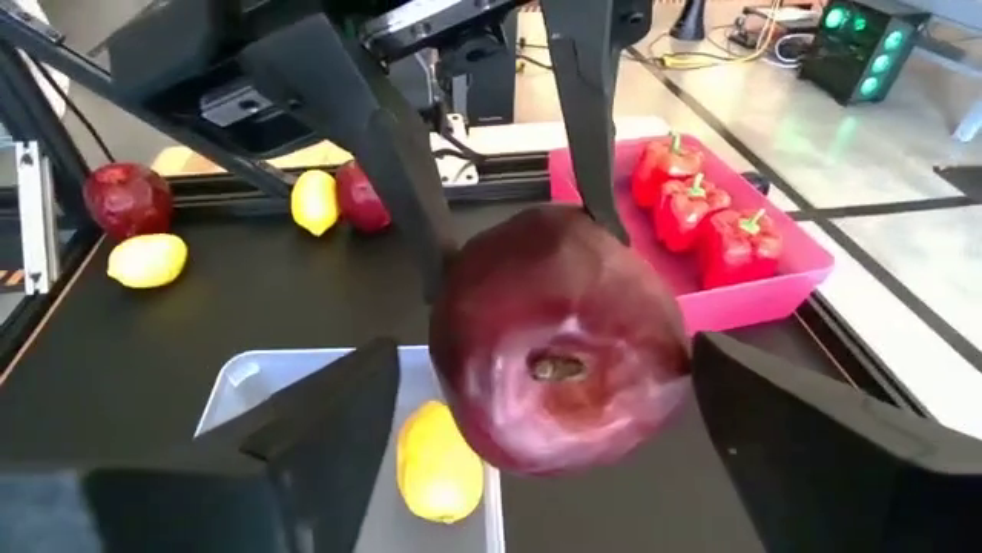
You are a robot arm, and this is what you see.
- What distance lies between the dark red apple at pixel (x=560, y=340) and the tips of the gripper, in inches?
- It measures 0.4 inches.
